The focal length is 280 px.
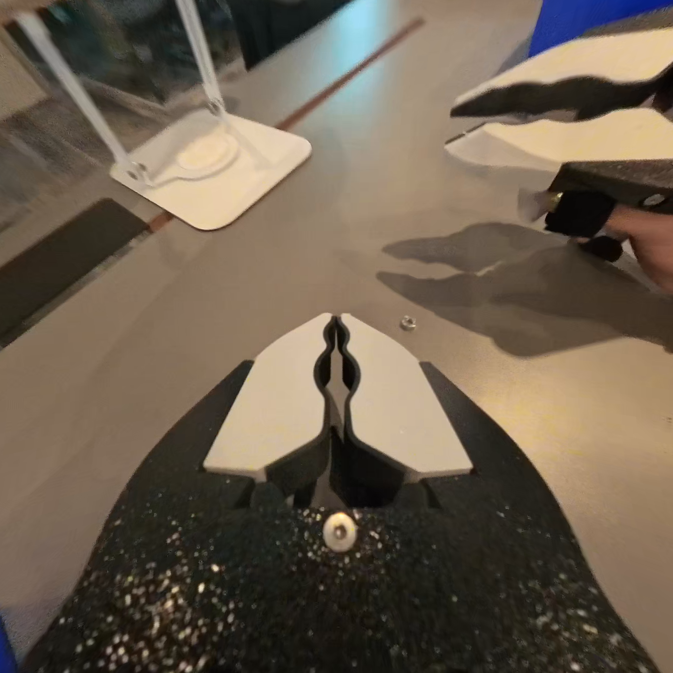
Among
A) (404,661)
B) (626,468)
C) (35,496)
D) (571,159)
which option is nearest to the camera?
(404,661)

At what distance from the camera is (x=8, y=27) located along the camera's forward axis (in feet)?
7.030

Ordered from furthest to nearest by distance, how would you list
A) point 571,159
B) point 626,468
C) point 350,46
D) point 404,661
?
point 350,46
point 626,468
point 571,159
point 404,661

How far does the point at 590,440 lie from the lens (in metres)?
0.160

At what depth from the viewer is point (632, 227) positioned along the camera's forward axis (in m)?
0.142

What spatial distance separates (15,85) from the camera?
7.363 ft

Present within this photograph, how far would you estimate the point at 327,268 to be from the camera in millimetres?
243

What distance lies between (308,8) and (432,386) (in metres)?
1.116

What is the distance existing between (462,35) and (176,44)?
2834 millimetres

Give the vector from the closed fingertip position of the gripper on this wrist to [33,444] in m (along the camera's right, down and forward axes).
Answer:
(-0.217, 0.086, 0.058)

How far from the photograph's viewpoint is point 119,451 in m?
0.191

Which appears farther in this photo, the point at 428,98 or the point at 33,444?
the point at 428,98

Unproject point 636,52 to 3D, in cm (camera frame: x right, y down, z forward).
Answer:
(13.4, -12.7, 12.6)

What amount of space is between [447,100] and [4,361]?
52.5 cm

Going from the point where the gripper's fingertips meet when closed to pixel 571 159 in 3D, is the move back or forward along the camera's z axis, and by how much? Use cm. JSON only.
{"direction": "back", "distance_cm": 2.2}

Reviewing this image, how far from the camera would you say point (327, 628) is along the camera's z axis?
0.040m

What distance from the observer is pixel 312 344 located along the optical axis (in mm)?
104

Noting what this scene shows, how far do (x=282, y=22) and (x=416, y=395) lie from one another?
1.017m

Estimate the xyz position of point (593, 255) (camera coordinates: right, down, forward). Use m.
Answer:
(0.195, -0.062, 0.215)

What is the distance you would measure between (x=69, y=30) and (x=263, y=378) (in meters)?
4.526

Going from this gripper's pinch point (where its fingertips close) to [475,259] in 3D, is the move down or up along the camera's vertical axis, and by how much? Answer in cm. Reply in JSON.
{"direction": "up", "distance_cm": 5.3}

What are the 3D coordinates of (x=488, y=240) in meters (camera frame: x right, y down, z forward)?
(0.126, -0.079, 0.235)

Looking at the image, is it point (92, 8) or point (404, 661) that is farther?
point (92, 8)

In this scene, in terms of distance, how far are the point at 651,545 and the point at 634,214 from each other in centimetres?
16.0

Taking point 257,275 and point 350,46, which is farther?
point 350,46

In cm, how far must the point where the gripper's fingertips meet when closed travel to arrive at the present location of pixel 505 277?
15.3

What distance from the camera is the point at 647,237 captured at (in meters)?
0.145
